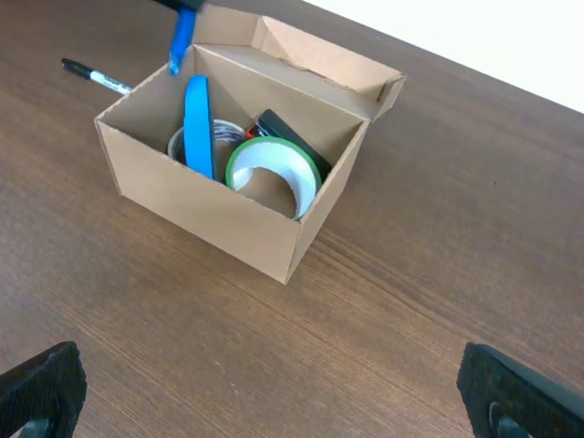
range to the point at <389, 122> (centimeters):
51.0
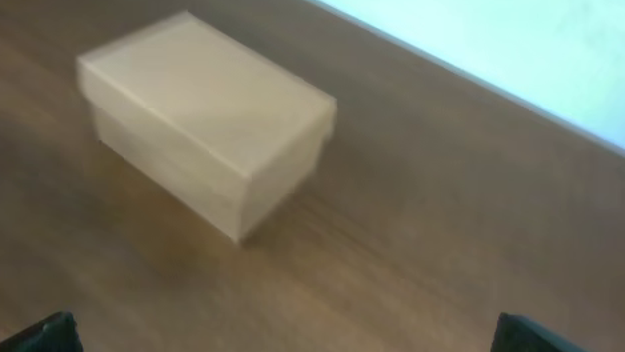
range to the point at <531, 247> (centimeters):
48.6
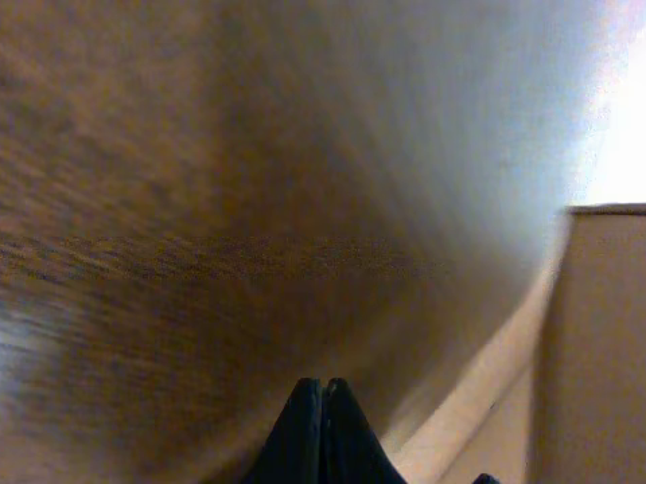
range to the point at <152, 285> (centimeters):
7.7
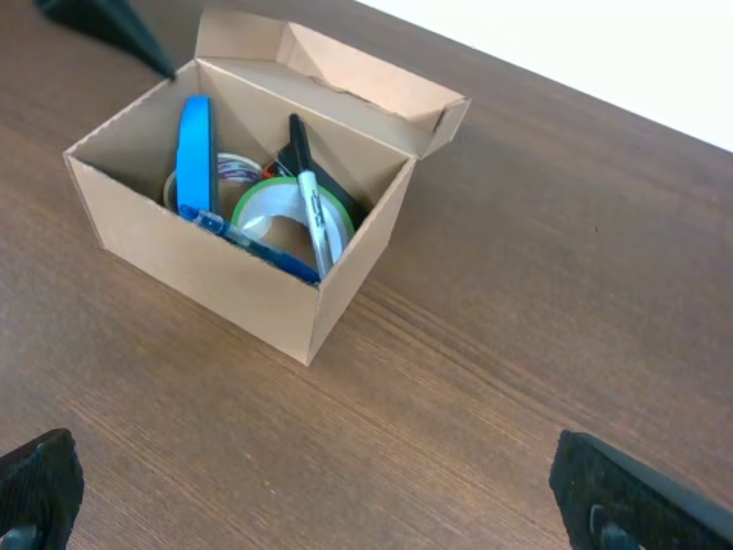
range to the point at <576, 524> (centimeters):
9.1
